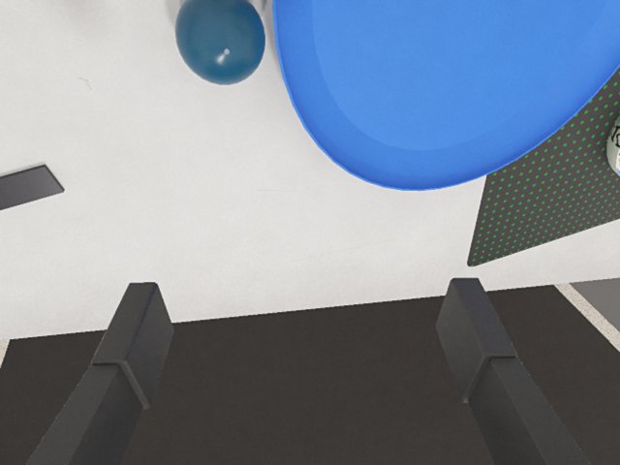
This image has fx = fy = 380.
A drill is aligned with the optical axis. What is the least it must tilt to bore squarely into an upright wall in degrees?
46°.
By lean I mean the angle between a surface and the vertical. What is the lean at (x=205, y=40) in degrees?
64°.
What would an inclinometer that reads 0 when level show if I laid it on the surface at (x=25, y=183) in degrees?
0°.
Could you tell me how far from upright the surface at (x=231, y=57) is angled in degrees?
81°.
